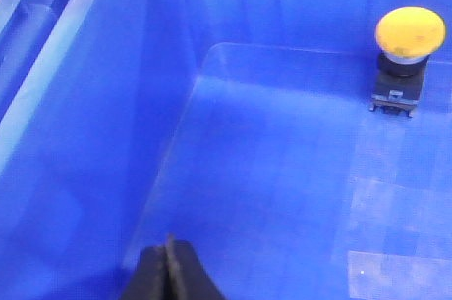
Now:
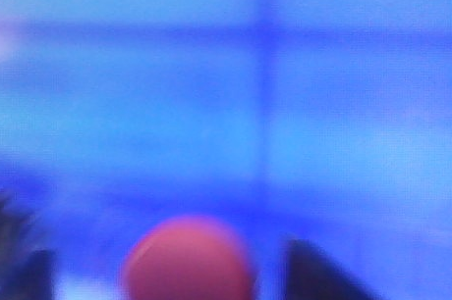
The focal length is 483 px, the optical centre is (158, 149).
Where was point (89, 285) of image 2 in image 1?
[451, 116]
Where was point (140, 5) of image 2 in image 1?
out of view
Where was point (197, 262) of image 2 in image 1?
out of view
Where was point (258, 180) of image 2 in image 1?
out of view
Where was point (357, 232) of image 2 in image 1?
out of view
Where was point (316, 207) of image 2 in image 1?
out of view
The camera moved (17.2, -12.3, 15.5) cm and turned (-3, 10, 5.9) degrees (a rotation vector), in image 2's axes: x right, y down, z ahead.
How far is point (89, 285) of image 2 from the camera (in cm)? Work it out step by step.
Same point in image 1: (451, 116)
Lens distortion: small
Without the rotation = (451, 116) rotated by (3, -10, -5.9) degrees = (342, 71)
Shift in x = 342 - 89 = 253 px
Pixels from centre = 342 - 158 = 184 px
Depth = (focal length * move right - pixels from centre * move ahead) / shift = (483 * 17.2 - 184 * 15.5) / 253 = (8307.6 - 2852) / 253 = 5455.6 / 253 = 21.6 cm
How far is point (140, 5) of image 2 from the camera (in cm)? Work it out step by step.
Same point in image 1: out of view, so can't triangulate
Depth by eye: about 18.1 cm
